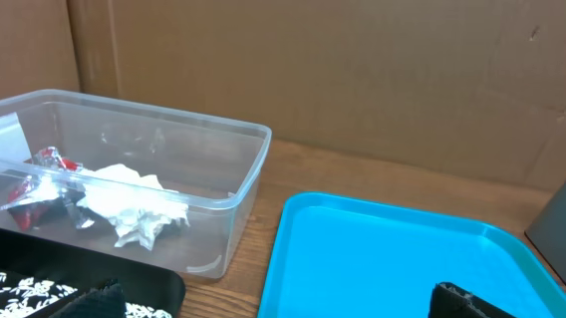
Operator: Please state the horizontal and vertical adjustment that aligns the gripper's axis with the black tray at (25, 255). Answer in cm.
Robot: It's 21.5 cm left and 10.5 cm down in the gripper's frame.
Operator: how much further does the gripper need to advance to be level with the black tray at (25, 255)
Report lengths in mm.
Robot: 145 mm forward.
